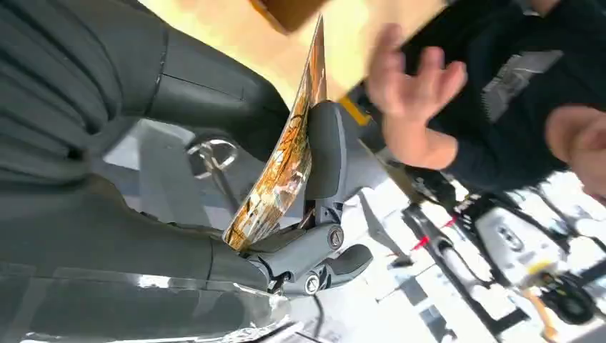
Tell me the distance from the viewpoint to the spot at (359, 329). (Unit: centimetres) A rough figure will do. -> About 459 centimetres
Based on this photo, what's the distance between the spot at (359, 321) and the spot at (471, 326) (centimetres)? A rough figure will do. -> About 154 centimetres
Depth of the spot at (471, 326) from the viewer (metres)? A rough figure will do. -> About 4.28 metres
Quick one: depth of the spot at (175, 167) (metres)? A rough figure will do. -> About 1.34 metres
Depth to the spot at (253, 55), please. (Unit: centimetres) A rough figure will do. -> About 45 centimetres
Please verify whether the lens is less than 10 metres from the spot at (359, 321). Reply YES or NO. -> YES
